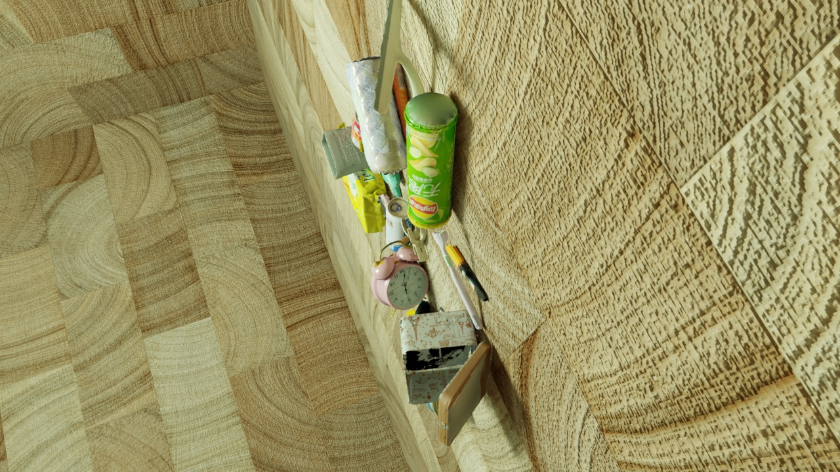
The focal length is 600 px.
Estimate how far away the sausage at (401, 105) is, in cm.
98.7
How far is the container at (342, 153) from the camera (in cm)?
126.1
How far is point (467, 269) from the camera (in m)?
0.959
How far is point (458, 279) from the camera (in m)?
0.952
